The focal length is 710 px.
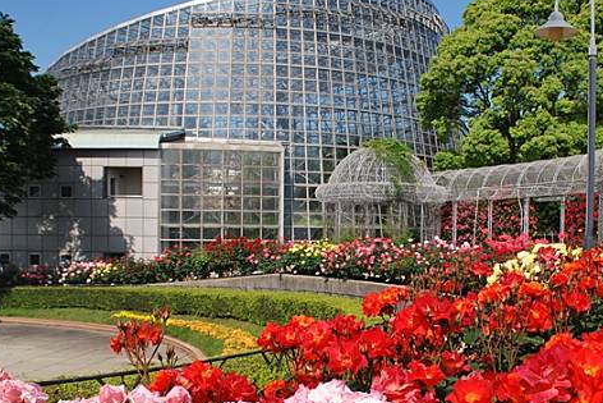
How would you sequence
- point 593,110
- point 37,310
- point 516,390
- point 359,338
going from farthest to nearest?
point 37,310, point 593,110, point 359,338, point 516,390

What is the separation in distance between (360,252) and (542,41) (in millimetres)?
11818

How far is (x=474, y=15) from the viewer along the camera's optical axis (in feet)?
77.6

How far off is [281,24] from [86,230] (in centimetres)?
1576

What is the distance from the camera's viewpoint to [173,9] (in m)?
36.3

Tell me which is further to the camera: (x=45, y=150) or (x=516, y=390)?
(x=45, y=150)

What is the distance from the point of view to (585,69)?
21.1 meters

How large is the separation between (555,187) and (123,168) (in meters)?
13.9

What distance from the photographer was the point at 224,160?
24213 millimetres

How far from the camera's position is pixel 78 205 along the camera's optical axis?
76.1 feet

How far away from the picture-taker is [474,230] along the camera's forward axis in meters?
21.8

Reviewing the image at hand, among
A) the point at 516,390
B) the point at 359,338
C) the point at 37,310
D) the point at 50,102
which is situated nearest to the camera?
the point at 516,390

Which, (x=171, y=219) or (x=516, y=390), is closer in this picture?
(x=516, y=390)

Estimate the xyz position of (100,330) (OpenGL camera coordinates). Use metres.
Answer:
(-4.31, -2.77, -15.27)

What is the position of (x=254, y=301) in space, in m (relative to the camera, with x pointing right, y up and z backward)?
(-0.90, -1.93, -13.78)

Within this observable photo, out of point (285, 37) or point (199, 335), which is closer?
point (199, 335)

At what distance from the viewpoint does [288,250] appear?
1636cm

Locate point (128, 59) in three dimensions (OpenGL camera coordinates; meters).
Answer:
(-8.69, 7.12, -36.23)

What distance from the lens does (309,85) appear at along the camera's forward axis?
3316cm

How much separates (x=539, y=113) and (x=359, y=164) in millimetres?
5582

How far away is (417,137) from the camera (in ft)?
118

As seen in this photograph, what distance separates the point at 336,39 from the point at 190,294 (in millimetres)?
21813

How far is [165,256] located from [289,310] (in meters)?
7.87
